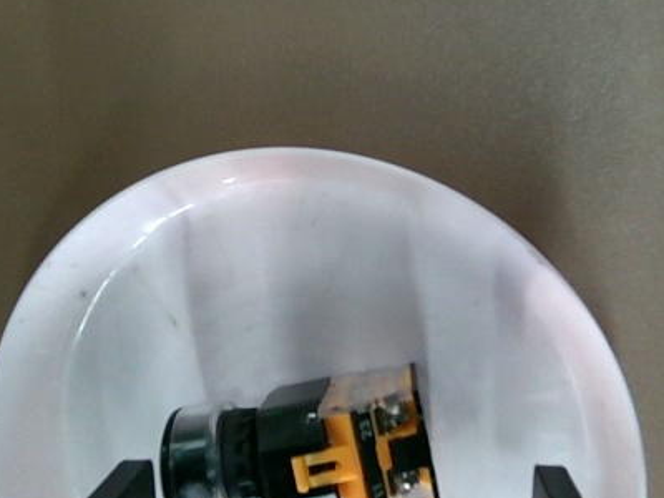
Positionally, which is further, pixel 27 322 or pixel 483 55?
pixel 27 322

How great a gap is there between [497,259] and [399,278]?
0.028 m

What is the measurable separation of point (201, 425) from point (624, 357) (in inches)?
4.51

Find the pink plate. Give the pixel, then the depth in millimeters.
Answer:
(125, 309), 195 millimeters

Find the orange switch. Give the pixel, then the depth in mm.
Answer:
(306,460), 151 mm

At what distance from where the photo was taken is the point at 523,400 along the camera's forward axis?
172 mm

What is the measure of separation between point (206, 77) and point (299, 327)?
0.076 m

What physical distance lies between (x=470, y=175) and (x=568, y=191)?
1.05 inches

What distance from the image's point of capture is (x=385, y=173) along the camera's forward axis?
6.50 inches

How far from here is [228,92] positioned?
18.4cm

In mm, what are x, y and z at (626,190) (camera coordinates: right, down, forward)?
(79, -16, 164)

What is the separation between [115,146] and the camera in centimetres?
19.4

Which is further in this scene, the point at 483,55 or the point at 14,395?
the point at 14,395

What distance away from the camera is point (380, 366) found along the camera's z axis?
0.595 feet

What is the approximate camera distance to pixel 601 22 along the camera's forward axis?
0.159 meters

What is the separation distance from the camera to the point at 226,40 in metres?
0.182

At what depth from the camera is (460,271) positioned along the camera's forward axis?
0.170 m

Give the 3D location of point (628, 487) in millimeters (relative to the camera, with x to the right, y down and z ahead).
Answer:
(77, 62, 160)
